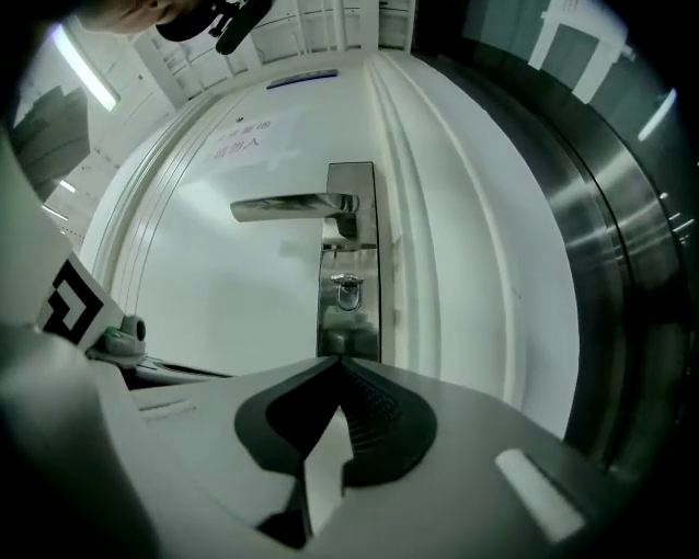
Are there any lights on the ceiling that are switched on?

Yes

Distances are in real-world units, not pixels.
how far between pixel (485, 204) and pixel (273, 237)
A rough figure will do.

approx 27cm

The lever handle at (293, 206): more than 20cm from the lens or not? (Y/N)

N

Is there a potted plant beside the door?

No, there is no potted plant to be seen beside the door.

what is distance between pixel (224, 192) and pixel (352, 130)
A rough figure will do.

About 27cm, straight-line.

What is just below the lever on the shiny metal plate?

A small metal turn knob

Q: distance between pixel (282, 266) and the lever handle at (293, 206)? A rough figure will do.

Close to 9cm.

